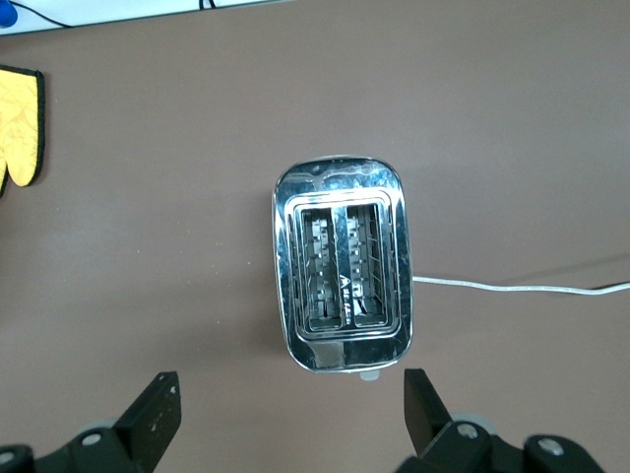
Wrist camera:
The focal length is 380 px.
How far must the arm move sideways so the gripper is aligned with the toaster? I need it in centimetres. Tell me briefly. Should be 4.4 centimeters to the right.
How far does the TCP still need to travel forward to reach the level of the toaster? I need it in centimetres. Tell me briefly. Still 27.3 centimeters.
